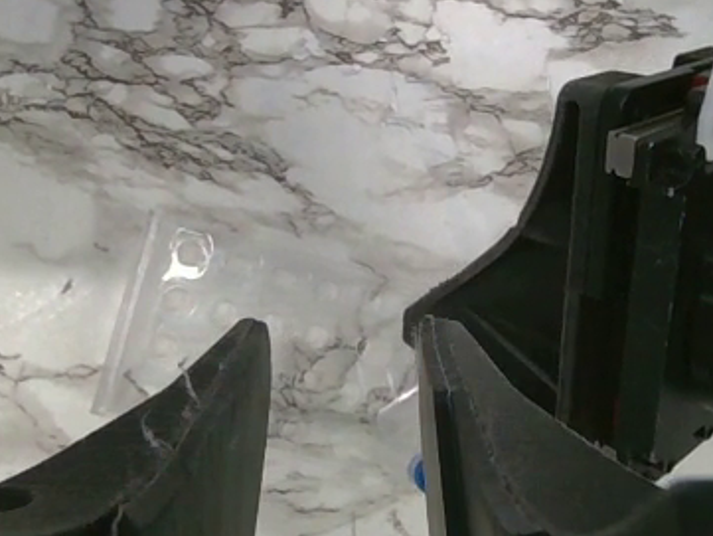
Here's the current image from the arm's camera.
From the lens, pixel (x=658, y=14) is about 404 millimetres away.
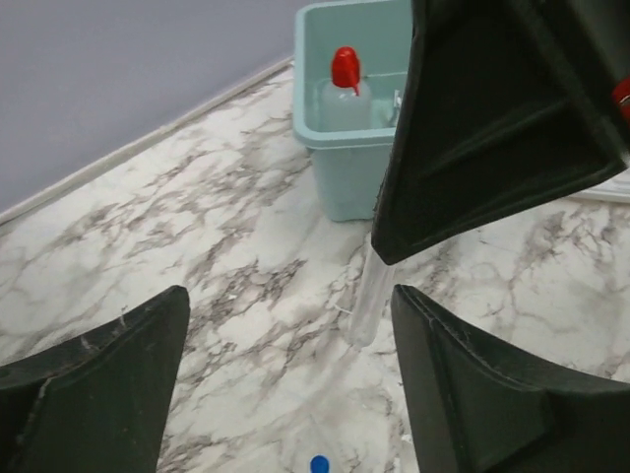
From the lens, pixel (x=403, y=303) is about 132 millimetres away.
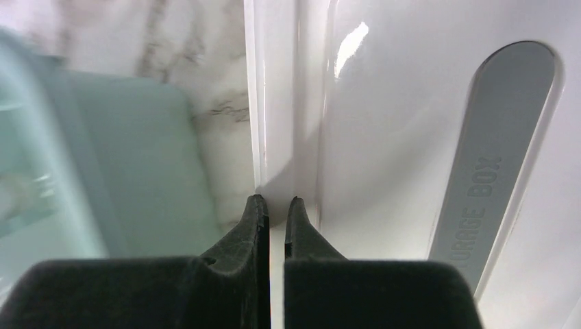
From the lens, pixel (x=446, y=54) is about 127 millimetres away.
